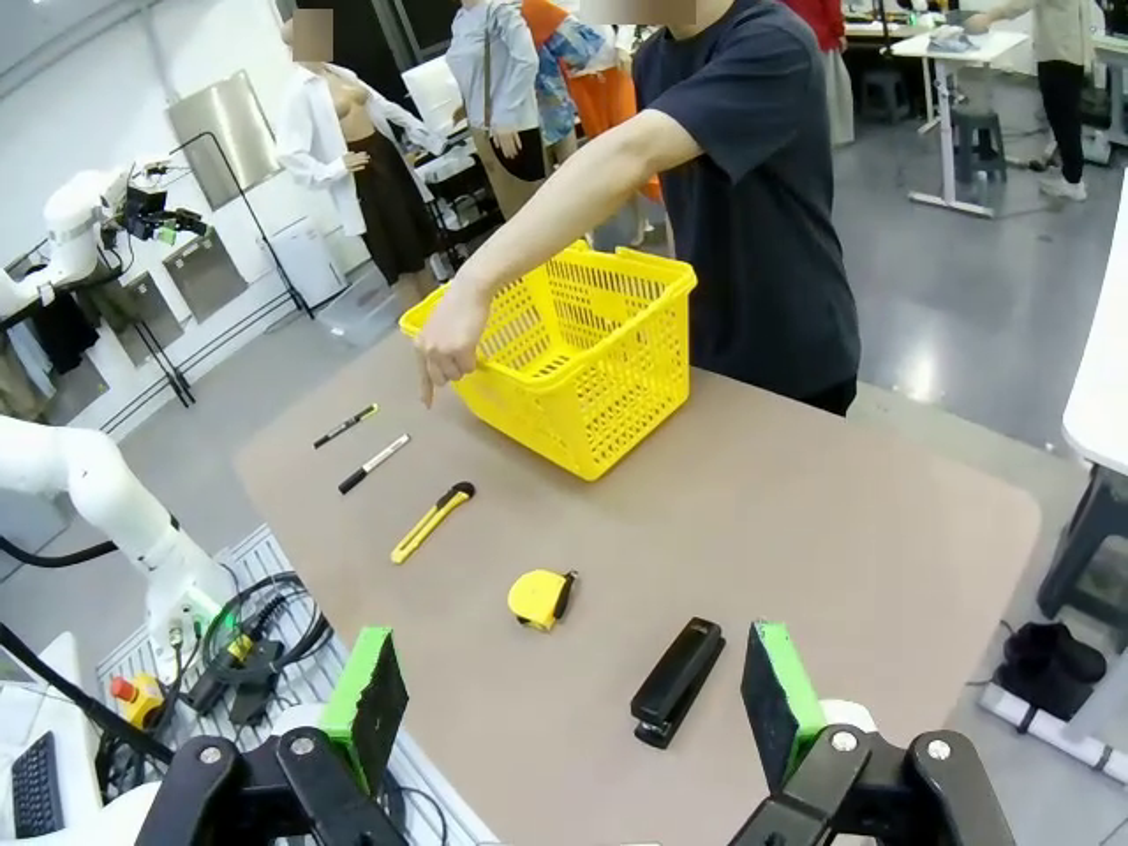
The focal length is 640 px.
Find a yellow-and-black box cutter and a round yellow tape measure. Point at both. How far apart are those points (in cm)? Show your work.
Yellow-and-black box cutter: pixel (432, 522), depth: about 80.5 cm
Round yellow tape measure: pixel (536, 598), depth: about 64.6 cm
Offset in the image plane: about 15.2 cm
Depth offset = 80.5 - 64.6 = 15.9 cm
Straight-line distance = sqrt(offset in the image plane^2 + depth offset^2) = sqrt(15.2^2 + 15.9^2) = 22.0 cm
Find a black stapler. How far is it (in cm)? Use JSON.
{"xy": [677, 677], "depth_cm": 50.9}
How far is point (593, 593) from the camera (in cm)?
65.9
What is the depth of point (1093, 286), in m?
2.074
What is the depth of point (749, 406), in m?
0.795
